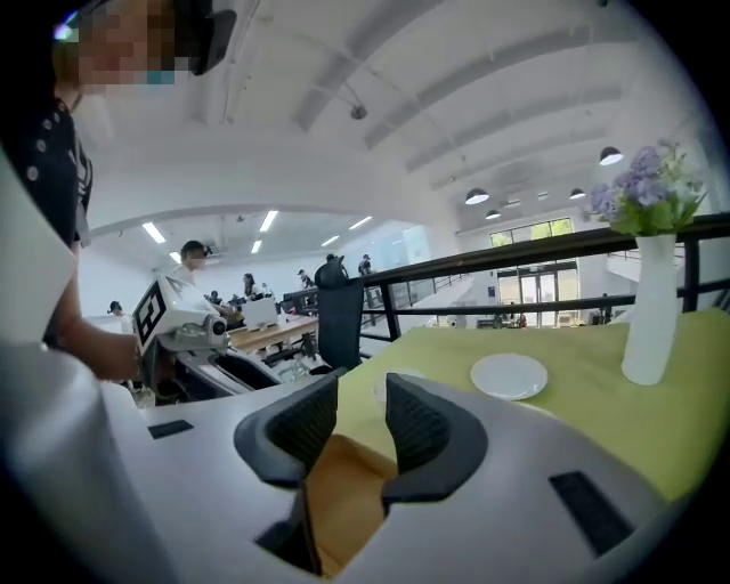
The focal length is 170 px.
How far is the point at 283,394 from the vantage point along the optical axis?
70 millimetres

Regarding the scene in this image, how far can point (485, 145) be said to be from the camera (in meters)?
2.669

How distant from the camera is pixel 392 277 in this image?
869 mm

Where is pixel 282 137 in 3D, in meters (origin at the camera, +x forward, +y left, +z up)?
(2.068, 1.273, 2.403)

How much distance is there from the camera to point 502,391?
0.739 feet

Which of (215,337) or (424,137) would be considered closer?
(215,337)

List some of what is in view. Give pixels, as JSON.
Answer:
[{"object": "tray", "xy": [341, 502]}]

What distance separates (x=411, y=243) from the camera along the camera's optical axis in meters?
5.322

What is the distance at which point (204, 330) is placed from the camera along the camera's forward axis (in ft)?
0.498

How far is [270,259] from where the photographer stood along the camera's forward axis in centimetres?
448.0

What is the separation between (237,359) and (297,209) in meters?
2.770

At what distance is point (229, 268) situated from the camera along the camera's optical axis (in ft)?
12.616

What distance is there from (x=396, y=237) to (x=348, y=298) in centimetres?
507.5

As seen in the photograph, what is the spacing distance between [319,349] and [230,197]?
2239 millimetres

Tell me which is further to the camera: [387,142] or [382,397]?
[387,142]

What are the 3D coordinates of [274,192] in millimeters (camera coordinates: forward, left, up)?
(2122, 1259, 1377)

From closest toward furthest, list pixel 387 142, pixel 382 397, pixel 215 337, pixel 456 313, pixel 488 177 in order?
1. pixel 215 337
2. pixel 382 397
3. pixel 456 313
4. pixel 387 142
5. pixel 488 177

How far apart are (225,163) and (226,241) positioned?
2.753m
